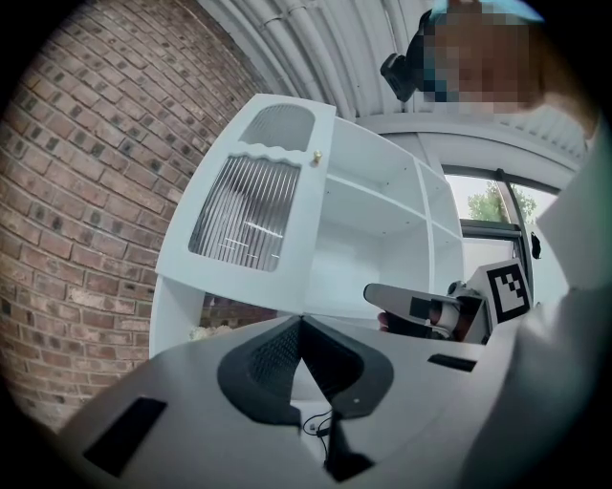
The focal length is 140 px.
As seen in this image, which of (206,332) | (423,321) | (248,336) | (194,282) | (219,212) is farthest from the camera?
(206,332)

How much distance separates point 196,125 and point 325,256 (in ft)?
2.504

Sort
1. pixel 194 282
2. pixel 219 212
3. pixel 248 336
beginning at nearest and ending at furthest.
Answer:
pixel 248 336 → pixel 194 282 → pixel 219 212

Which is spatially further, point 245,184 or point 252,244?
point 245,184

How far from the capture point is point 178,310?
27.1 cm

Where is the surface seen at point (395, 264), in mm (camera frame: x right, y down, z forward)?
(358, 82, 509)

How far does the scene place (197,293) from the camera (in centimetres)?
37.4

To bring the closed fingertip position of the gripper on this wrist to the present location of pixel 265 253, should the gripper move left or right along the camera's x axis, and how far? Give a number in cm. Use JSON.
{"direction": "left", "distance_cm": 7.8}

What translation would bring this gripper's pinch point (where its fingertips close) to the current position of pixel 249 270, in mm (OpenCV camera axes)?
(-102, -6, 125)

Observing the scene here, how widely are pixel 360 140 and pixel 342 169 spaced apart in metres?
0.179

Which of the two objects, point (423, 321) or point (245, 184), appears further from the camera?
point (245, 184)

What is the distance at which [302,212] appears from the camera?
0.888ft

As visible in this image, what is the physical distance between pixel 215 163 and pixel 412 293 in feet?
1.389

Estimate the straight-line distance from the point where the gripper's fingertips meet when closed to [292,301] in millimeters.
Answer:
128

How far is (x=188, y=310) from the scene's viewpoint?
12.78 inches

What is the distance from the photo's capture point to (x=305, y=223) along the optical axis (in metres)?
0.265

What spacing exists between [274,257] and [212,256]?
0.119 meters

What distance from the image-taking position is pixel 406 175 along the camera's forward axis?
1.703 feet

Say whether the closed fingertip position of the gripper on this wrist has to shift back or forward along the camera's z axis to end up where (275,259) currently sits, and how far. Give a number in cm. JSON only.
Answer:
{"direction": "forward", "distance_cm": 14.3}

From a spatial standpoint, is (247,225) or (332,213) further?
(332,213)

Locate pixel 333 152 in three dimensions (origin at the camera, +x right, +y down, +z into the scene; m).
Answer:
(0.130, -0.409, 0.577)

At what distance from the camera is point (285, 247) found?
249mm

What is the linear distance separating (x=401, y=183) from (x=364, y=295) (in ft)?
2.058

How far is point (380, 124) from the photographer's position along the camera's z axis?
0.994 meters

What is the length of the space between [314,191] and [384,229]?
16.05 inches

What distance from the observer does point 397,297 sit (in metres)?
0.135

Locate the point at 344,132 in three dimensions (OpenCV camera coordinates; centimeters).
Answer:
(15.9, -43.9, 47.5)
